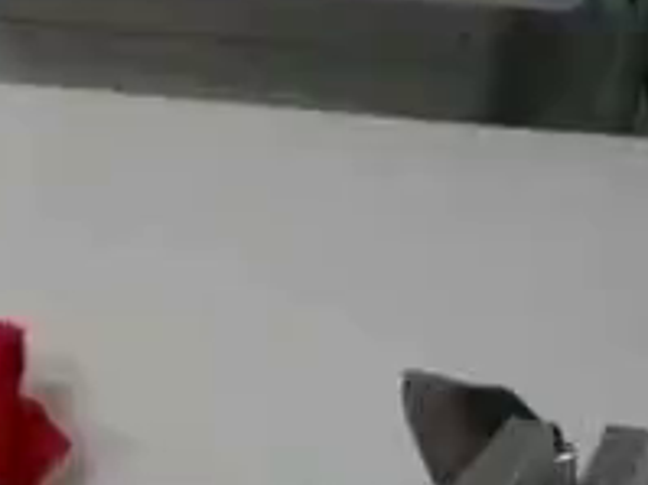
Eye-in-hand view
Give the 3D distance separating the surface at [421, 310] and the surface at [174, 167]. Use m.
~0.160 meters.
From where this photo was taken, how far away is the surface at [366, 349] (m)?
~0.407 meters.
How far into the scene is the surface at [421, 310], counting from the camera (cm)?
~43.7 centimeters.
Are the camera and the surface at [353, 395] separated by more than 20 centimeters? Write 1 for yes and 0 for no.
1
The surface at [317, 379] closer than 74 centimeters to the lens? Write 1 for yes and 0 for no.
1
